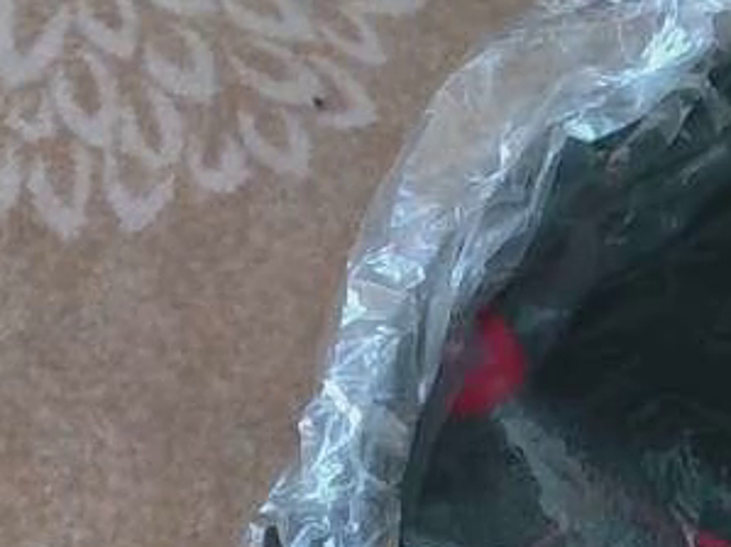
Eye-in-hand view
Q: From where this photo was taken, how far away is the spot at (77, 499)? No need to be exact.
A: 46 centimetres
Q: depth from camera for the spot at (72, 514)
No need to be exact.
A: 46 centimetres
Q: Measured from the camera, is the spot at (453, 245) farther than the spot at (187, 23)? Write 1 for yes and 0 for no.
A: 0
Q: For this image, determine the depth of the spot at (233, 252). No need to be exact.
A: 54 centimetres
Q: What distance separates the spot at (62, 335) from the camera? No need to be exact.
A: 49 centimetres
